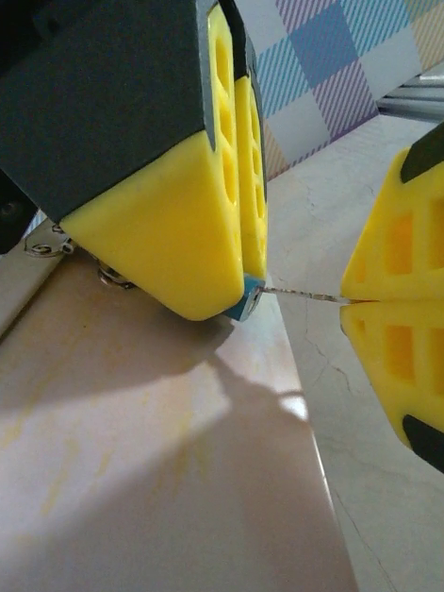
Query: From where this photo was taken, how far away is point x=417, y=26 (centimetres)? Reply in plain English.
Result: Point x=417, y=26 lies at roughly 59.5 cm from the camera.
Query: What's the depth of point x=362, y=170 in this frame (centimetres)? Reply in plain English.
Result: Relative to the camera, point x=362, y=170 sits at a depth of 45.4 cm.
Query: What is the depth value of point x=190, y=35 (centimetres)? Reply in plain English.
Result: Looking through the camera, point x=190, y=35 is about 6.5 cm away.
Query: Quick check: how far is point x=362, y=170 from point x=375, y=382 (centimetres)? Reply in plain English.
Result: Going straight from point x=362, y=170 to point x=375, y=382 covers 44.1 cm.
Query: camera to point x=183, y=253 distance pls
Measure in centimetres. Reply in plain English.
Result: The distance between the lens and point x=183, y=253 is 7.8 cm.
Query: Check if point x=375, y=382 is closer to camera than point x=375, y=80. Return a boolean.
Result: true
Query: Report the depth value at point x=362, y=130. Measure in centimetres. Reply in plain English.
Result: Relative to the camera, point x=362, y=130 sits at a depth of 56.3 cm.
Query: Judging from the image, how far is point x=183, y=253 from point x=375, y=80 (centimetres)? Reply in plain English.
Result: The segment joining point x=183, y=253 and point x=375, y=80 has a length of 70.6 cm.
